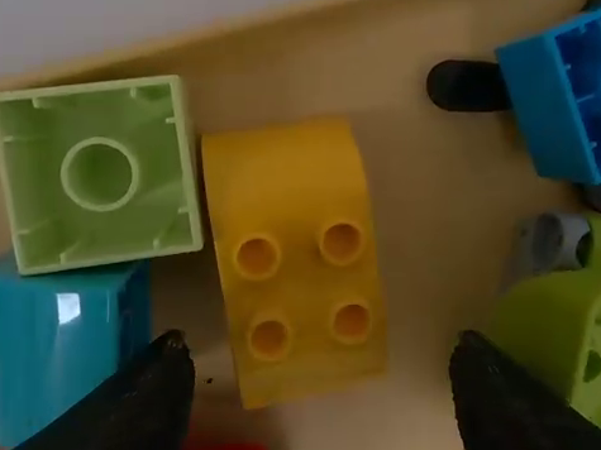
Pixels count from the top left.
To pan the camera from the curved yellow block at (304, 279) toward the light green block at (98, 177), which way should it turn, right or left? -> Left
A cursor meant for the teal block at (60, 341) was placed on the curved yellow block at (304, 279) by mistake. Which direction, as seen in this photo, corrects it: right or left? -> Left
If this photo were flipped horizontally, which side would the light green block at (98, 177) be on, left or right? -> Right
